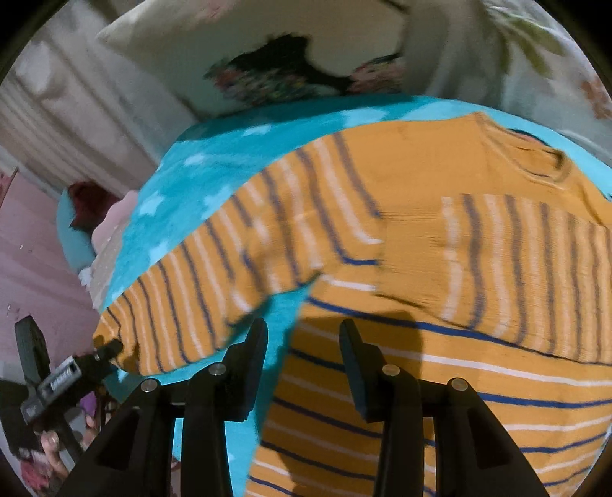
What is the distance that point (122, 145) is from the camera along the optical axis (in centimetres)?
39.8

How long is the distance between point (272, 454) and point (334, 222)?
197 millimetres

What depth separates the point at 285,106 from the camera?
28.2cm

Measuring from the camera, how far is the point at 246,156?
26.4cm

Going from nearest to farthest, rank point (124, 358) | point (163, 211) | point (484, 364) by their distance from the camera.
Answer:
point (484, 364) → point (124, 358) → point (163, 211)

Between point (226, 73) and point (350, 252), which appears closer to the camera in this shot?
point (350, 252)

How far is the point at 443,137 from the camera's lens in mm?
180

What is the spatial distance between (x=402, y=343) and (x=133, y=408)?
15.3cm

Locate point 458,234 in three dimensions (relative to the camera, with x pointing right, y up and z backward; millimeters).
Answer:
(109, 20, -136)

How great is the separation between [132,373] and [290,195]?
0.279 meters

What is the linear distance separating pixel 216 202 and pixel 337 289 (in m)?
0.180

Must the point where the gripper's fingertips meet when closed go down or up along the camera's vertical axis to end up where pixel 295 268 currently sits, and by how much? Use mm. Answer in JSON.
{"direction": "up", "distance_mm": 32}

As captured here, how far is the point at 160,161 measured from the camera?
14.59 inches

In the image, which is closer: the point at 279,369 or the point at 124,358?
the point at 279,369

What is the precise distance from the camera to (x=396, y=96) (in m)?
0.237

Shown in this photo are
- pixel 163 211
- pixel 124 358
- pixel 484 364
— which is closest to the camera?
pixel 484 364

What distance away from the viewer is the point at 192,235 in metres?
0.244

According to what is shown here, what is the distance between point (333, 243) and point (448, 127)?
0.592 ft

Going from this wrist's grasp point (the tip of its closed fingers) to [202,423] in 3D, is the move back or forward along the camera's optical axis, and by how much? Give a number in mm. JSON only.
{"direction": "back", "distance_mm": 79}

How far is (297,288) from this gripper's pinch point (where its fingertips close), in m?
0.062

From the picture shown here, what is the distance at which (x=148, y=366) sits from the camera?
8.02 inches

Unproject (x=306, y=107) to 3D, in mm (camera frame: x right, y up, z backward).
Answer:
(6, 212, -270)

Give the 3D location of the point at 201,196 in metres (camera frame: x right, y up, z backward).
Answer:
(-0.130, 0.085, -0.274)

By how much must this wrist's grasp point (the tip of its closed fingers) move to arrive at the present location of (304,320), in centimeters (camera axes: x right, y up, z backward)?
(0.0, -0.7, -4.2)

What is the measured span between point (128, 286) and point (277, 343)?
0.827 ft

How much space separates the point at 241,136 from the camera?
0.297 m

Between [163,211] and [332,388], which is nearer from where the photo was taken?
[332,388]
